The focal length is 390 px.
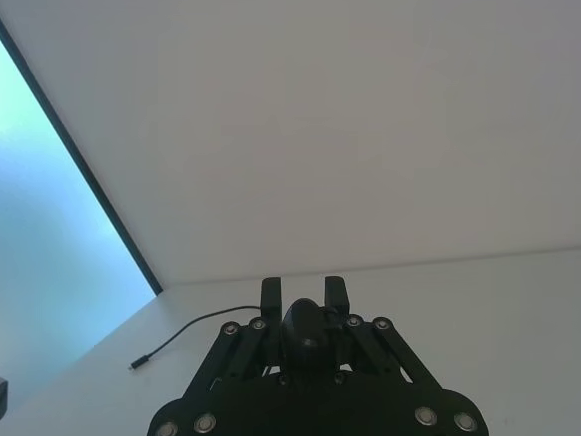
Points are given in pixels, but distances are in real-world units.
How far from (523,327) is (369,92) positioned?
1.063 ft

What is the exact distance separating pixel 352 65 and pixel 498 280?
321mm

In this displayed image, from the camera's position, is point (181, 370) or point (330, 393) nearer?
point (330, 393)

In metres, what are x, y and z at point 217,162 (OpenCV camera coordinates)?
(-0.133, -0.101, 0.715)

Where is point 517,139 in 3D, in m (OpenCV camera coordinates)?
(0.264, -0.091, 0.454)

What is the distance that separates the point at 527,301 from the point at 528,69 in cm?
24.6

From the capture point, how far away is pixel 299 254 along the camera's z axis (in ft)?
2.390

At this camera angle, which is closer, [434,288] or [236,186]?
[434,288]

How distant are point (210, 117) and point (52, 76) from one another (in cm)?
42.2

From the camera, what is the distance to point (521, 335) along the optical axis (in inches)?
14.62

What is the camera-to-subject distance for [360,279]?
60.1 cm

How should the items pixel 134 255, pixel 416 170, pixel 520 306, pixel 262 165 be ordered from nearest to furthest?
pixel 520 306 < pixel 416 170 < pixel 262 165 < pixel 134 255

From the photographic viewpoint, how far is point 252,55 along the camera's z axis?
578 mm

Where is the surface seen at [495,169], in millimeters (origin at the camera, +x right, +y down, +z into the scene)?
(252, -60, 482)

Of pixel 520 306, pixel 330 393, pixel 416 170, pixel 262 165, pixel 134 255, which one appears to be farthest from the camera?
pixel 134 255

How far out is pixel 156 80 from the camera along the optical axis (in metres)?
0.694

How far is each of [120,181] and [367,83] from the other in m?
0.632

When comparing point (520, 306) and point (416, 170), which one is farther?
point (416, 170)

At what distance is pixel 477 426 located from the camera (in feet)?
0.322

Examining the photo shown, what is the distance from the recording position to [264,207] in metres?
0.710

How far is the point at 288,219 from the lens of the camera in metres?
0.696

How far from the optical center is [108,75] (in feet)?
2.444
